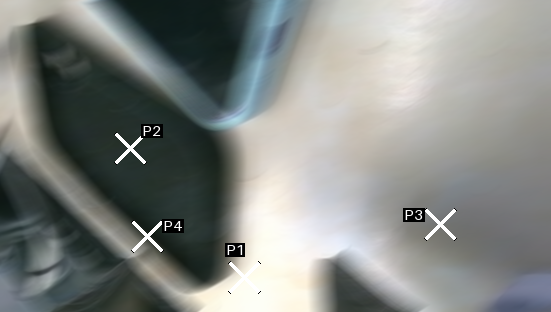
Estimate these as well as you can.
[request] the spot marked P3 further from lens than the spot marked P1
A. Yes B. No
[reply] B
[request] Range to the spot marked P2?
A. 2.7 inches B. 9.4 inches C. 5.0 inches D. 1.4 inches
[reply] B
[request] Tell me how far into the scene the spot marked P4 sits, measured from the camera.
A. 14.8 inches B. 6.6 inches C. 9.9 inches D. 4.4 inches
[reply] C
